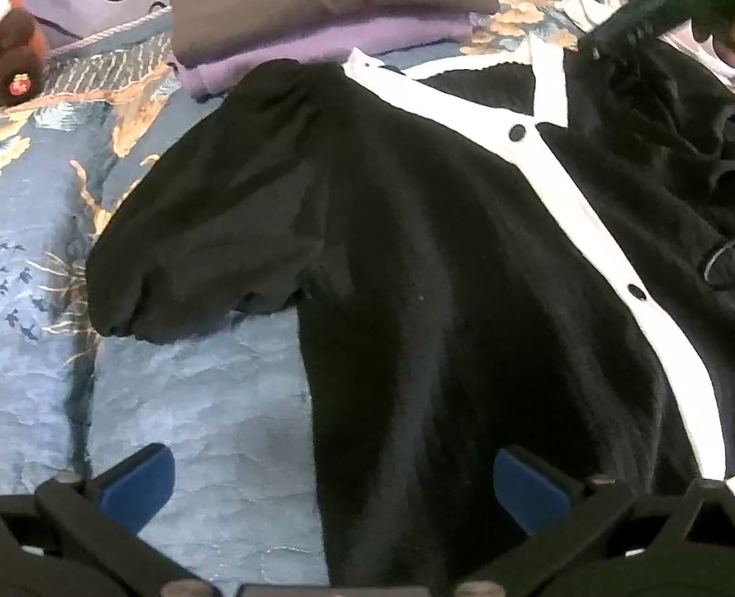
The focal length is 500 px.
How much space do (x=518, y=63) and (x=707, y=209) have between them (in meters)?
0.194

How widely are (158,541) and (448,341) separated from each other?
173 mm

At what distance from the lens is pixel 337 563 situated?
191mm

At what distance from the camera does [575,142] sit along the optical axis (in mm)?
296

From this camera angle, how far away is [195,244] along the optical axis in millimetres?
255

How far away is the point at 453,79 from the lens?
36.1cm

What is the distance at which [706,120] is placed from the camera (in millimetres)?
313

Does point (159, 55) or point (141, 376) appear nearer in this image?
point (141, 376)

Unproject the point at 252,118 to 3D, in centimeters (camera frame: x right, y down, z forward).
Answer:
(-7.9, -12.8, 33.4)

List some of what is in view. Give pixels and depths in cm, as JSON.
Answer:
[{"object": "cardigan", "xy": [423, 264], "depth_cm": 24.3}]

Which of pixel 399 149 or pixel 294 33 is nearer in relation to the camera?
pixel 399 149

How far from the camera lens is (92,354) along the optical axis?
1.025 ft

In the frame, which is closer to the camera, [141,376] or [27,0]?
[141,376]

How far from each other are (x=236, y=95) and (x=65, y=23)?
0.423 metres

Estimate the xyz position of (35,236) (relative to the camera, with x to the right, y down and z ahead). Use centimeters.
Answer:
(-26.5, -5.4, 34.0)

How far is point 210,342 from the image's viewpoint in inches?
10.31

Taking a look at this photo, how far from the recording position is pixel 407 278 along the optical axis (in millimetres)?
238

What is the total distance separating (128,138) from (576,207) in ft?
1.337
